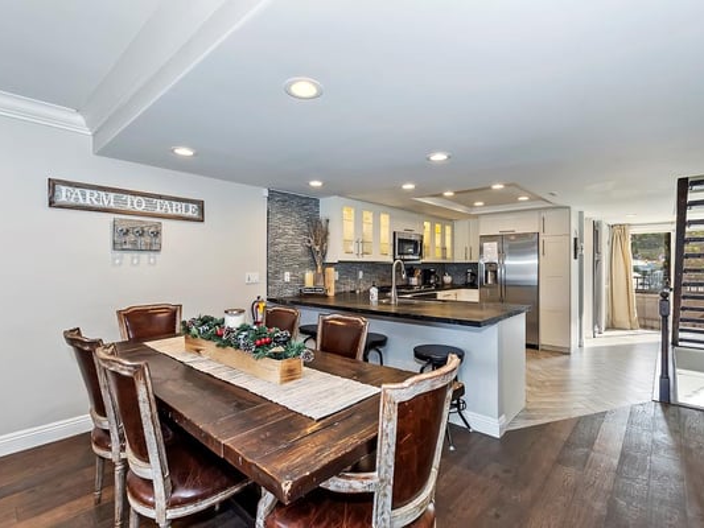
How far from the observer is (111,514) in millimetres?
1913

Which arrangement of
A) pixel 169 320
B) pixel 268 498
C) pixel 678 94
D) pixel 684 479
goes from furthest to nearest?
pixel 169 320
pixel 684 479
pixel 678 94
pixel 268 498

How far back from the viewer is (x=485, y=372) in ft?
9.40

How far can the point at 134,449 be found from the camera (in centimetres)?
140

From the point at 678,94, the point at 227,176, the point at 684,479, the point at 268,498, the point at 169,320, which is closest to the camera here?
the point at 268,498

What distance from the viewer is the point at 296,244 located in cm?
437

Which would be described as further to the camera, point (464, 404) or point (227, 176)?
point (227, 176)

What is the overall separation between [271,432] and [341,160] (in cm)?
228

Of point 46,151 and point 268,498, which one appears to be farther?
point 46,151

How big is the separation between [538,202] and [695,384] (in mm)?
3007

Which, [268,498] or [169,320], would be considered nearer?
[268,498]

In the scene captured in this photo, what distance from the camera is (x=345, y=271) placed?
5.03 m

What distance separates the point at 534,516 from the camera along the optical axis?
1925mm

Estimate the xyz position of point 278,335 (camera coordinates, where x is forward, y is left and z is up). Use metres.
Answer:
(1.88, 0.38, -0.37)

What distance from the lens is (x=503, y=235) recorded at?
19.6 feet

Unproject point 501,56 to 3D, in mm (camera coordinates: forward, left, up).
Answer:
(1514, -611, 853)

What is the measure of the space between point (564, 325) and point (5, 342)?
6.24m

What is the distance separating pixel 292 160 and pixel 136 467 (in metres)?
2.31

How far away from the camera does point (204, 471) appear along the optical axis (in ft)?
4.83

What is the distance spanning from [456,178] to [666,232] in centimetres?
628

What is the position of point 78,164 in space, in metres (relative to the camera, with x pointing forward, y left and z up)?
(2.77, 2.10, 0.76)

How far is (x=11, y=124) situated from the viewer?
2.48 metres

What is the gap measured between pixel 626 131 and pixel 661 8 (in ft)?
4.37
